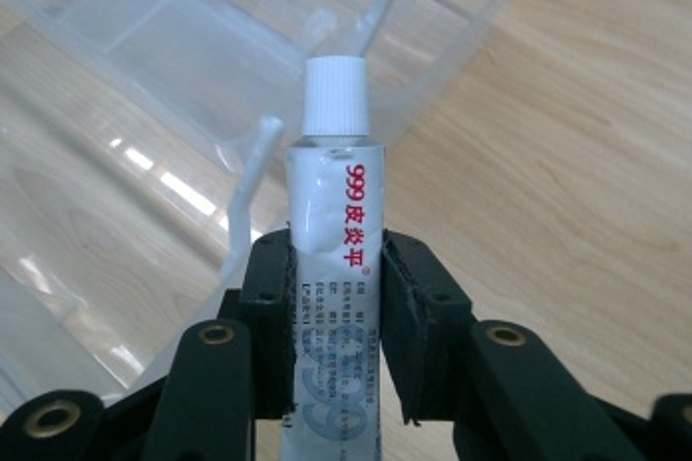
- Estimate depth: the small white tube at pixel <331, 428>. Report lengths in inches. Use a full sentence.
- Looking through the camera, the small white tube at pixel <331, 428> is about 3.7 in away.
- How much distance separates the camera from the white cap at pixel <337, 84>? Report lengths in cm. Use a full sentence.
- Along the camera's viewing axis, the white cap at pixel <337, 84> is 9.2 cm out.
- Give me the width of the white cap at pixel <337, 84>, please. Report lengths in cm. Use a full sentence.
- A gripper closing on the white cap at pixel <337, 84> needs an opening of about 1.4 cm.
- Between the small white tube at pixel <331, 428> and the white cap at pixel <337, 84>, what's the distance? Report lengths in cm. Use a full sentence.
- Between the small white tube at pixel <331, 428> and the white cap at pixel <337, 84>, the distance is 7.4 cm.
